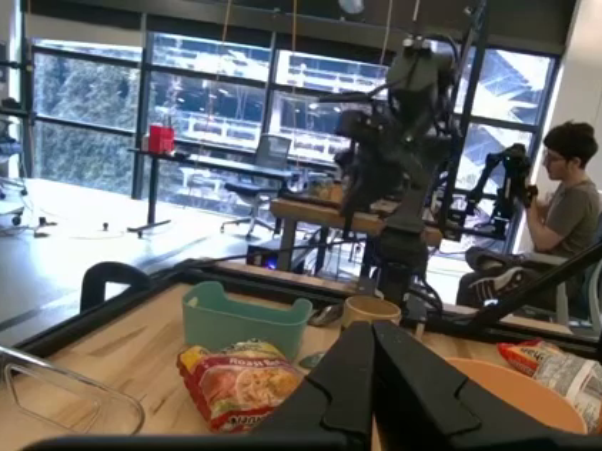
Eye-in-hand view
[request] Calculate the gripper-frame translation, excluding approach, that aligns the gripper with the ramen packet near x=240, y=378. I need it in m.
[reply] 0.096 left, 0.188 down
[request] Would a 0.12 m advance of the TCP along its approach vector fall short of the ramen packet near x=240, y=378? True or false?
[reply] True
